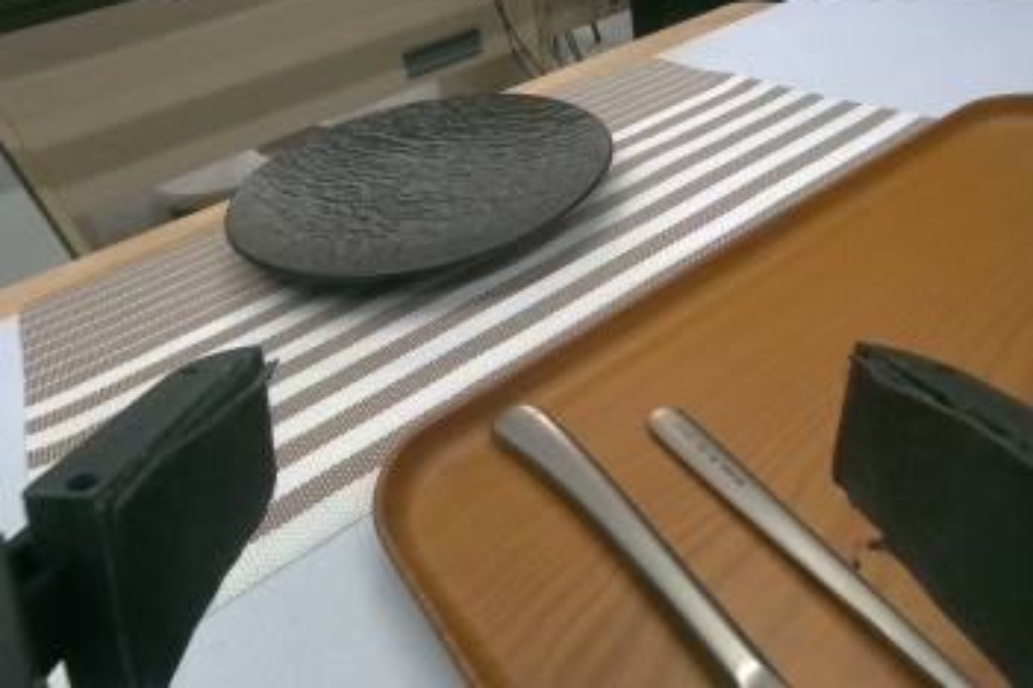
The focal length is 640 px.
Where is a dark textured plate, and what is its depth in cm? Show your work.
Pixel: (428, 183)
Edge pixels: (229, 228), (612, 146)
Apparent size = √((612 - 229)² + (228 - 146)²) = 392 px
True size ≈ 19.8 cm
Depth = focal length · true size / apparent size = 640 · 19.8 / 392 = 32.3 cm
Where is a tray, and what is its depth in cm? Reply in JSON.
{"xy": [934, 260], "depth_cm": 24.3}
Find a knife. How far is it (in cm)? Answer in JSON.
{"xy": [531, 436], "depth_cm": 20.0}
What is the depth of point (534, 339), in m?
0.249
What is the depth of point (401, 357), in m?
0.254
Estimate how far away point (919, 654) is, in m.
0.136
